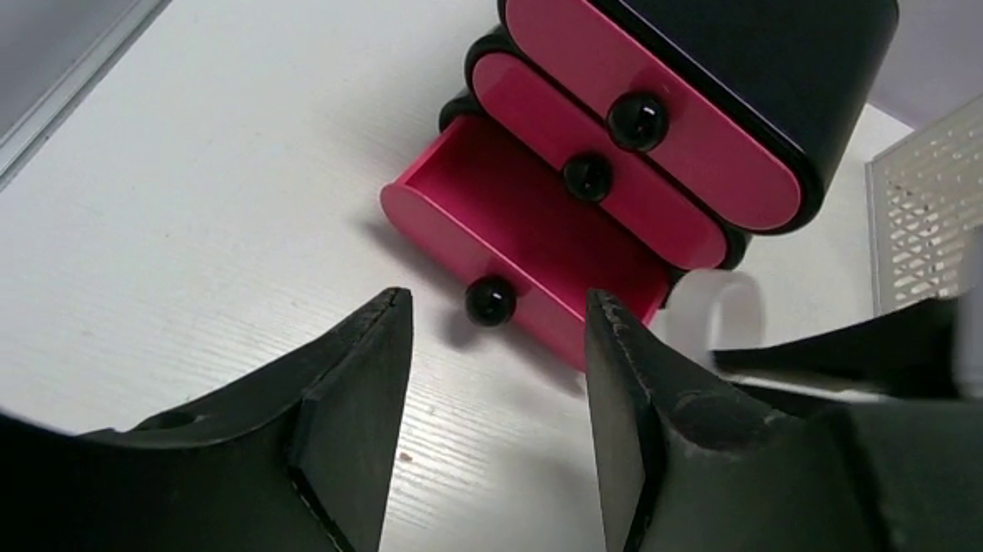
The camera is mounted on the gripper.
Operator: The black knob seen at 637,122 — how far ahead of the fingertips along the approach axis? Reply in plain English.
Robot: Only counting the approach direction, the black knob seen at 637,122 is forward of the fingertip plane by 15.6 cm.
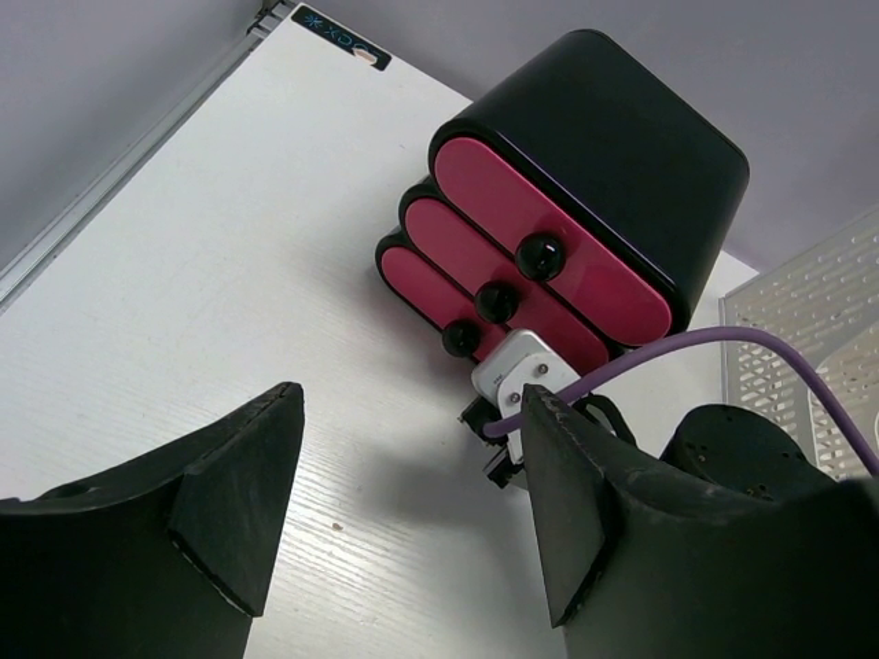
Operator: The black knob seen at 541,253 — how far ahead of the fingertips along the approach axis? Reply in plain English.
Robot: Only counting the approach direction, the black knob seen at 541,253 is forward of the fingertip plane by 15.6 cm.
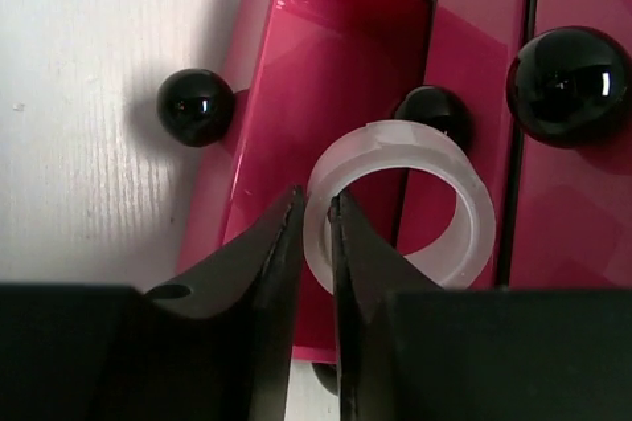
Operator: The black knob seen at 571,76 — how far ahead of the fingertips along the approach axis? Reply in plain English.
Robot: Only counting the approach direction, the black knob seen at 571,76 is forward of the fingertip plane by 0.8 cm.
